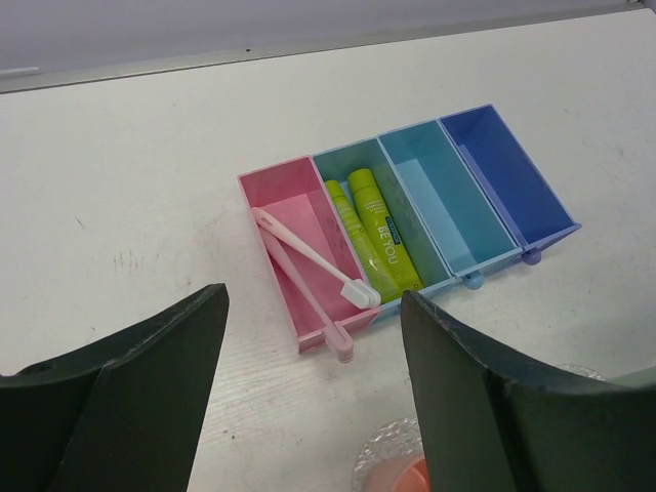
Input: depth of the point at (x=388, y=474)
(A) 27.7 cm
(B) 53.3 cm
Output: A
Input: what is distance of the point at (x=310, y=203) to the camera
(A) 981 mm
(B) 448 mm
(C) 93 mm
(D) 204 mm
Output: B
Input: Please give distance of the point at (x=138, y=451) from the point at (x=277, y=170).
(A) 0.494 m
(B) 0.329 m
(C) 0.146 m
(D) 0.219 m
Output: B
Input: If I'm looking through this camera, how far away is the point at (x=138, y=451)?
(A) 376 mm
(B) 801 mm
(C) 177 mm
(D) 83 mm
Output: D
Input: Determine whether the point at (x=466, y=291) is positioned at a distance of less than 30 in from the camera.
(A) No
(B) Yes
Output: B
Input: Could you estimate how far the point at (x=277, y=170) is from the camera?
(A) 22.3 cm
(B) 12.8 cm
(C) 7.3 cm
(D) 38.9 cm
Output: D
